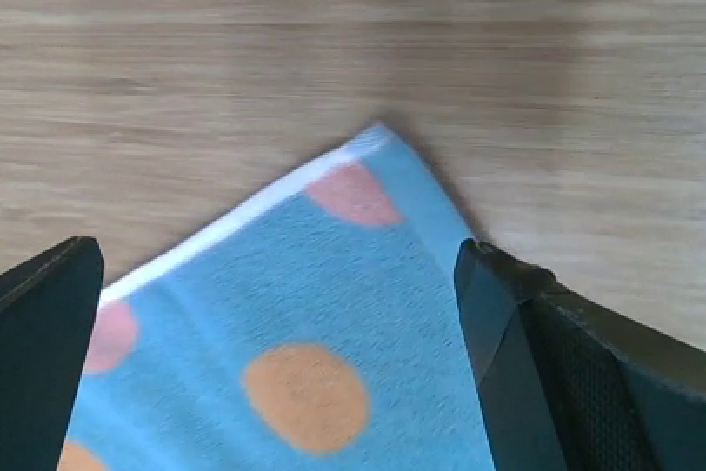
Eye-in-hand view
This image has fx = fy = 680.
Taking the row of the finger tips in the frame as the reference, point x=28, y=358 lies below it.
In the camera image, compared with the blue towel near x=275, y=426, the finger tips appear higher.
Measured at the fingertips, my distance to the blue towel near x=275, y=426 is 12 cm.
